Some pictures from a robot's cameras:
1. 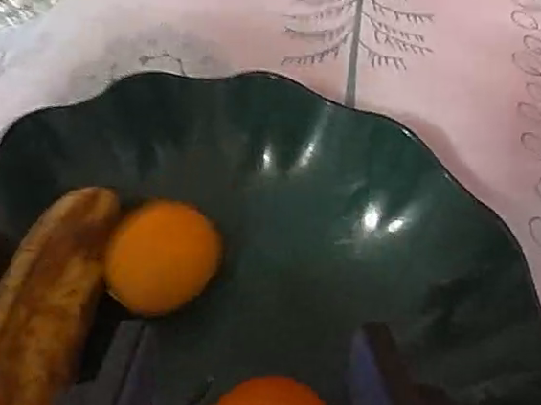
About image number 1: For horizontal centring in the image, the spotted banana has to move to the right.
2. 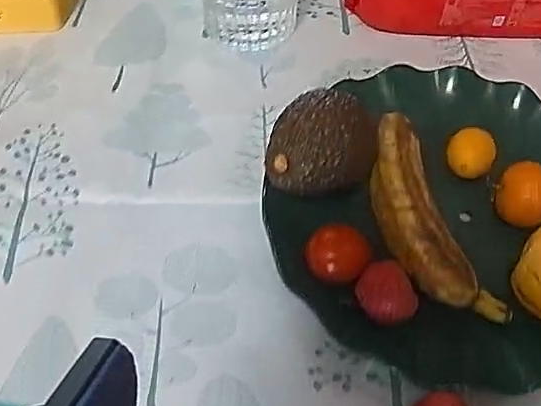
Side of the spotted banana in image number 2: right.
